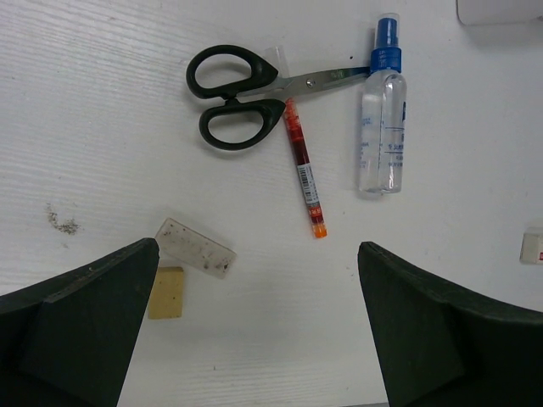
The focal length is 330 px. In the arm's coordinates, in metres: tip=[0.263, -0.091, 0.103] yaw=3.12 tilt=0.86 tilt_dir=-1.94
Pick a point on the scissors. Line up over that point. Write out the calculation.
Scissors: pixel (265, 80)
Spot straight below the gripper: (212, 221)
Gap right in the picture ~ 0.030 m
Gap up in the picture ~ 0.094 m
Picture right, in the arm's axes = (cos(yaw), sin(yaw)) = (cos(3.12), sin(3.12)) = (-1.000, 0.022)
Picture up, in the arm's axes = (-sin(yaw), cos(yaw)) = (-0.022, -1.000)
Move = gap right * picture right + gap up * picture up = 0.030 * (-1.000, 0.022) + 0.094 * (-0.022, -1.000) = (-0.032, -0.093) m
Target = tip + move = (0.263, -0.091) + (-0.032, -0.093) = (0.231, -0.184) m
Length of the move = sqrt((-0.032)**2 + (-0.093)**2) = 0.098 m
Already lined up (within 0.02 m)? 0.098 >= 0.02, so no
